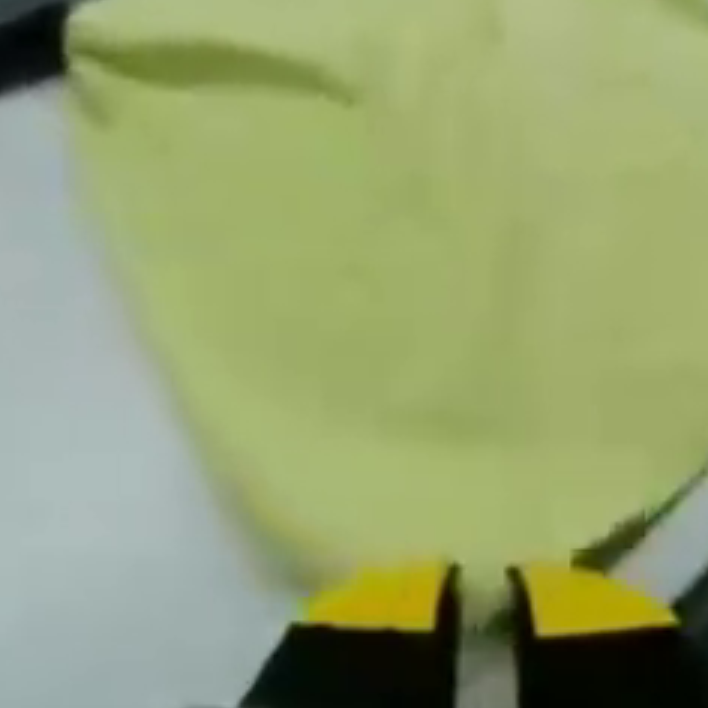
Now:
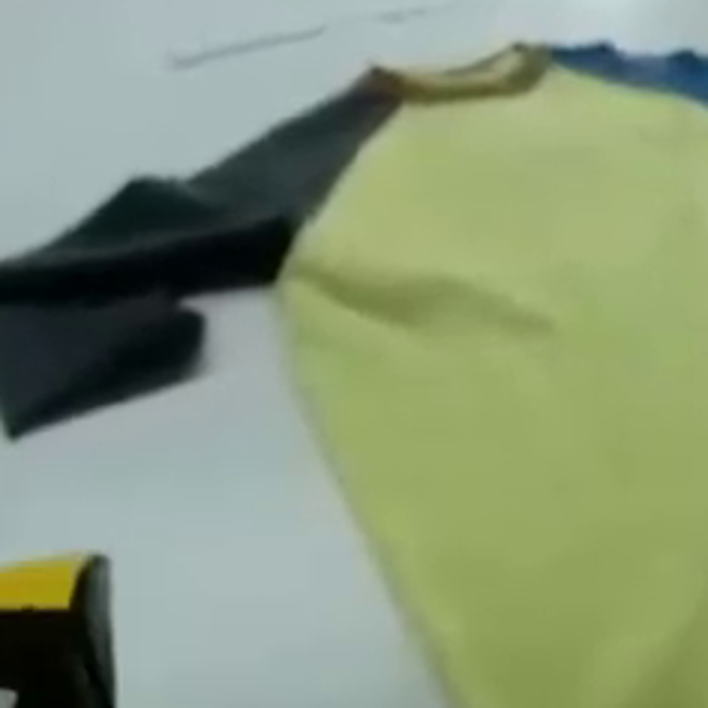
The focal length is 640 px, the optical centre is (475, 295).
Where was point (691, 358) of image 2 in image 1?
[470, 125]
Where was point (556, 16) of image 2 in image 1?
out of view
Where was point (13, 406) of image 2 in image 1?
out of view
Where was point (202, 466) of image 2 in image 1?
out of view
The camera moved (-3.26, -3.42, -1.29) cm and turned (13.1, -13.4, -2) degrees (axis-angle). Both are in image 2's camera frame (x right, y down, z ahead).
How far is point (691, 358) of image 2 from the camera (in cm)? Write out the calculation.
Same point in image 1: (470, 125)
Lens distortion: too large to triangulate
Estimated depth: about 24.8 cm
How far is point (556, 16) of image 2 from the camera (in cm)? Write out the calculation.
Same point in image 1: out of view, so can't triangulate
Estimated depth: about 52.6 cm
